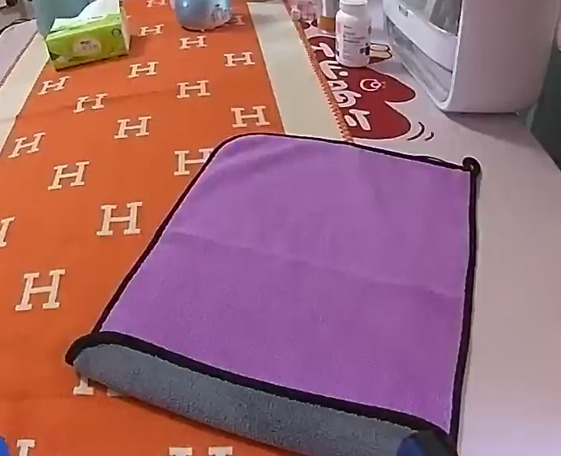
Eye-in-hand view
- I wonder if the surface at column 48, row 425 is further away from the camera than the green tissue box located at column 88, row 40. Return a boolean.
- False
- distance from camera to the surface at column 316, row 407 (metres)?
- The camera is 0.319 m from the surface at column 316, row 407.
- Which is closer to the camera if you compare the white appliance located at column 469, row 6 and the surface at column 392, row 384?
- The surface at column 392, row 384 is nearer the lens.
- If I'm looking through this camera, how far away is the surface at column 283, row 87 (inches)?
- Depth: 26.3 in.
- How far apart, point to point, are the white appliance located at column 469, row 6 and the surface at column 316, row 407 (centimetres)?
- Estimated: 45.6 cm.
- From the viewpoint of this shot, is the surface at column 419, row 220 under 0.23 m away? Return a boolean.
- False
